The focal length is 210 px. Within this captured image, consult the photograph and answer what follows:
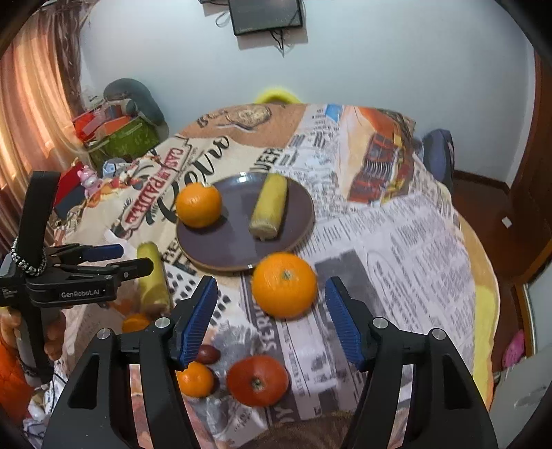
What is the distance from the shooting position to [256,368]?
0.447 ft

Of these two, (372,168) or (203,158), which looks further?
(203,158)

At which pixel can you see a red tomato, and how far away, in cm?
[257,380], 12.8 cm

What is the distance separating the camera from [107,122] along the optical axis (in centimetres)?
100.5

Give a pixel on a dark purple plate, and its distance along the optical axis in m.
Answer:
(235, 242), 0.275 m

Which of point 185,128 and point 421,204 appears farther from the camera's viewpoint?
point 185,128

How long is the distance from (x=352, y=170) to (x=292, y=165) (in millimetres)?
117

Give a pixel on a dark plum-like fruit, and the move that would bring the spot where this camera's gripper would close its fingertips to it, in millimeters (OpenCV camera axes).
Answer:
(209, 354), offset (-56, 78, 36)

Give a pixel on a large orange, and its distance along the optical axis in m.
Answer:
(285, 285), 0.183 m

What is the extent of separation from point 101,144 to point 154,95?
543mm

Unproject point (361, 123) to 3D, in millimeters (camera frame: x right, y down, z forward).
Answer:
(220, -253, 435)

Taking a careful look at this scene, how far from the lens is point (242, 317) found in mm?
202

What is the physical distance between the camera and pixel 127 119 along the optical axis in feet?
3.775

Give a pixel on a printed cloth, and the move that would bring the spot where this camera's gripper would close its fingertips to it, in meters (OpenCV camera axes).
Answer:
(397, 235), offset (0.167, -0.028, 0.117)

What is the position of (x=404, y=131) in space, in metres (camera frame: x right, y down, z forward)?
(0.353, -0.257, 0.437)

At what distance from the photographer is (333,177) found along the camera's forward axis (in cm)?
34.6

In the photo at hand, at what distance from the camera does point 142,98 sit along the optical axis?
44.40 inches

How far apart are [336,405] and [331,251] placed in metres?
0.174

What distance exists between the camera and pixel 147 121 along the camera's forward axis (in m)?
1.282

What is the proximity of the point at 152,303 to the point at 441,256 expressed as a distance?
0.354m

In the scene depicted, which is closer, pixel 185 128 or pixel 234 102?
pixel 185 128

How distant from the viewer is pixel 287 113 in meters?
0.552

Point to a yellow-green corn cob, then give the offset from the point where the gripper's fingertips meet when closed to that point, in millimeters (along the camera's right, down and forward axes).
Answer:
(269,207), offset (-1, -63, 136)
